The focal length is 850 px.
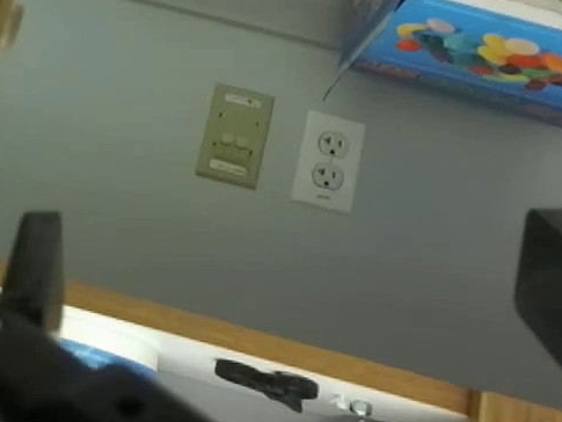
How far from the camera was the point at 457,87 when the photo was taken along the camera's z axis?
951 mm

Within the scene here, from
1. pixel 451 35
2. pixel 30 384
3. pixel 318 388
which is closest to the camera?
pixel 30 384

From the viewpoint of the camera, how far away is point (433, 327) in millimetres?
985

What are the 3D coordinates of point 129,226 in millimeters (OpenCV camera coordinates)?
(-169, 18, 944)

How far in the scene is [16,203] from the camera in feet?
3.04

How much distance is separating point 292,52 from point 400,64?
0.18 metres

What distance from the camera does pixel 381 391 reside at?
0.60 metres

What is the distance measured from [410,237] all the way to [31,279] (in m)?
0.90

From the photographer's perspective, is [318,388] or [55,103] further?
[55,103]

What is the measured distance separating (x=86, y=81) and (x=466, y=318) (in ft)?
1.65

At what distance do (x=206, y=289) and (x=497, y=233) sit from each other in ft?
1.11

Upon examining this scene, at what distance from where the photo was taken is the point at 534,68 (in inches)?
34.09

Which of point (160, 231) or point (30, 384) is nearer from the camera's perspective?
point (30, 384)

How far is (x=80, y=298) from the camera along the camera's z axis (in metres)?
0.58

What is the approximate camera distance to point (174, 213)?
959 mm

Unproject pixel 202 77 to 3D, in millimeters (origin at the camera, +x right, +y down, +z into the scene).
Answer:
(-94, -160, 1012)

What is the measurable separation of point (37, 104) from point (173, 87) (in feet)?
0.53

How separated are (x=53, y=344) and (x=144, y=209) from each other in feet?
2.79

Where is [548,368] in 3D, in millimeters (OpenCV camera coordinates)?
(278, 165, 1001)

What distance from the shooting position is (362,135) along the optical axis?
1.03 meters

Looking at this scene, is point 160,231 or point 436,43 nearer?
point 436,43

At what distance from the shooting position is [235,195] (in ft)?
3.21

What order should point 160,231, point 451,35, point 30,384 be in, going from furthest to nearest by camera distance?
1. point 160,231
2. point 451,35
3. point 30,384
